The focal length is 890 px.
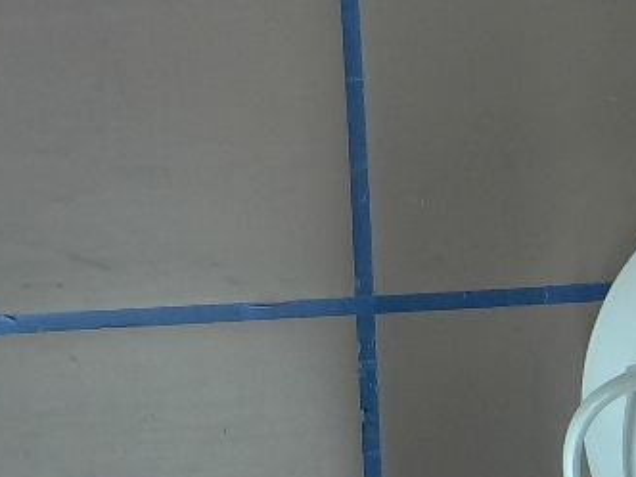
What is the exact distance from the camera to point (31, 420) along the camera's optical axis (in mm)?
491

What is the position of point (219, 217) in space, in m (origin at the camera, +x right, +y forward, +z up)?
(-0.053, 0.479, 0.011)

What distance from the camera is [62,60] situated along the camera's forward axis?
0.474 m

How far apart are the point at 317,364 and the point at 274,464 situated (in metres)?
0.059

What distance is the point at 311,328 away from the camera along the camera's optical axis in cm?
48.3

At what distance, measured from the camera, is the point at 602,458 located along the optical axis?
0.422 m

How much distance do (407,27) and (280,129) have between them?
0.285ft

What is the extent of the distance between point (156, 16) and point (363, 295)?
186 millimetres

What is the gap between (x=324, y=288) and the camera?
481 millimetres

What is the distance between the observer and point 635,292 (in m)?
0.433

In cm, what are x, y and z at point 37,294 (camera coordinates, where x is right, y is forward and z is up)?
(-15.1, 48.5, -3.0)

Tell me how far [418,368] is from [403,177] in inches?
4.12

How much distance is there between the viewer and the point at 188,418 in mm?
489

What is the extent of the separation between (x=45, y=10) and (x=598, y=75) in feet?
0.977

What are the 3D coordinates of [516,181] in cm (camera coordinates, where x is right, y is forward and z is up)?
(10.7, 47.4, 3.1)

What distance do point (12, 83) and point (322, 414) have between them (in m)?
0.244

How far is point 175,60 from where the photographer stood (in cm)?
47.2

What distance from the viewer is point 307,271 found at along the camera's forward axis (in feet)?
1.577
